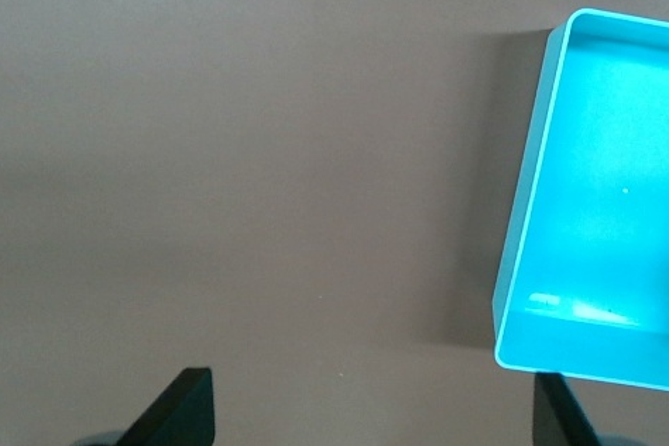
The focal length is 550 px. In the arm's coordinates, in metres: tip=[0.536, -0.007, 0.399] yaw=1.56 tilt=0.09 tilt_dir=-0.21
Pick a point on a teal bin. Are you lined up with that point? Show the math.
Teal bin: pixel (524, 198)
Where the gripper would land: (408, 161)
Gap right in the image ≈ 0.101 m
Gap up in the image ≈ -0.018 m
Image right, in the arm's axes = (cos(yaw), sin(yaw)) = (cos(1.56), sin(1.56)) = (0.011, 1.000)
Image up, in the arm's axes = (-sin(yaw), cos(yaw)) = (-1.000, 0.011)
Move = gap right * image right + gap up * image up = 0.101 * (0.011, 1.000) + (-0.018) * (-1.000, 0.011) = (0.019, 0.101) m
New position = tip + move = (0.536, -0.007) + (0.019, 0.101) = (0.555, 0.094) m
Length of the move = sqrt(0.019^2 + 0.101^2) = 0.103 m
Lined up (within 0.02 m)? 0.103 >= 0.02, so no
